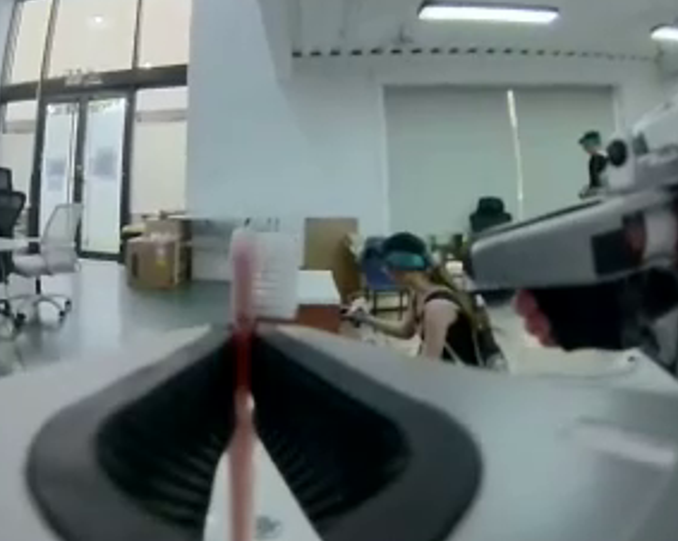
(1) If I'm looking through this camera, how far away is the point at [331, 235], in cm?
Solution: That's 406.6cm.
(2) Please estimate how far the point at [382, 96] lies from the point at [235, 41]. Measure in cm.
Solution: I get 187.6cm.
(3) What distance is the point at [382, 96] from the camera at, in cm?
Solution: 395.6cm.
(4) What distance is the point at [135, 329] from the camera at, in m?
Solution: That's 2.261m.
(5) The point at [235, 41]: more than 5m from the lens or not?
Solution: No.
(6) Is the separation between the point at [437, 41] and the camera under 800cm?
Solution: Yes.
